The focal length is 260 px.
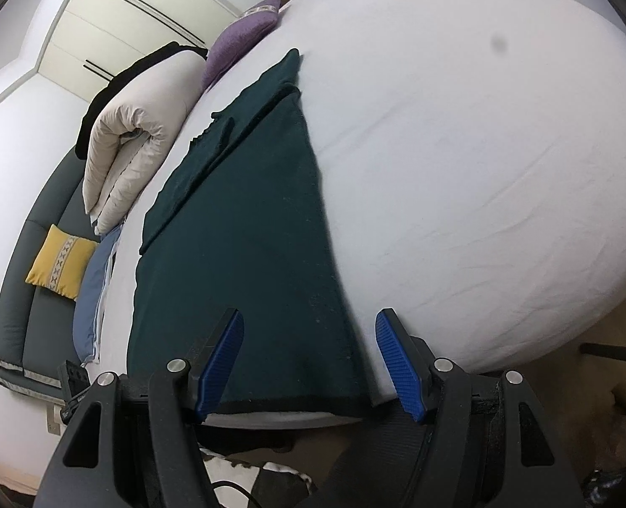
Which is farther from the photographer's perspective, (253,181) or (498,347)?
(253,181)

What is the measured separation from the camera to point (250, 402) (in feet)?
0.606

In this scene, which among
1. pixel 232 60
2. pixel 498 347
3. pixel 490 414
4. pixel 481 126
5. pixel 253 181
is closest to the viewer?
pixel 490 414

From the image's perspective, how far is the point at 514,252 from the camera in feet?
0.353

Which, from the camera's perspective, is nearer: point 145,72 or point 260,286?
point 260,286

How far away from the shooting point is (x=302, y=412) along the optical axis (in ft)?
0.529

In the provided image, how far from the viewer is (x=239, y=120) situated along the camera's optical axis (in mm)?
421

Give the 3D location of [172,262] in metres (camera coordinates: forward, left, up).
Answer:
(0.384, 0.229, -0.014)

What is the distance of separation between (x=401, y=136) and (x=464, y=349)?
0.159 metres

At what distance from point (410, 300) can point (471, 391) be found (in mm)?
85

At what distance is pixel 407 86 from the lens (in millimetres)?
198

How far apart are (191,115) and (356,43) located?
3.082 ft

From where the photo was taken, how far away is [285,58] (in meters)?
0.397

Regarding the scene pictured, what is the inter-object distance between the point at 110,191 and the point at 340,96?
4.486ft

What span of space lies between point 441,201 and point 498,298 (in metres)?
0.069

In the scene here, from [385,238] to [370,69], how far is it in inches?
8.50

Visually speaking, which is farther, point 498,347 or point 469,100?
point 469,100

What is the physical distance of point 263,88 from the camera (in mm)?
406

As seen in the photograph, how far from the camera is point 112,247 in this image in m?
1.069

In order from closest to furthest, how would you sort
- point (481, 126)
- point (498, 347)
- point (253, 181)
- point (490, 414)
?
point (490, 414), point (498, 347), point (481, 126), point (253, 181)

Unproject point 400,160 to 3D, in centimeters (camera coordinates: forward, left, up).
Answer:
(17.8, -6.5, 6.9)

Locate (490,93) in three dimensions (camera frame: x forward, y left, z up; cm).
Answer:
(13.8, -13.7, 12.2)

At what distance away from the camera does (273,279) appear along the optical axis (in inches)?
8.58
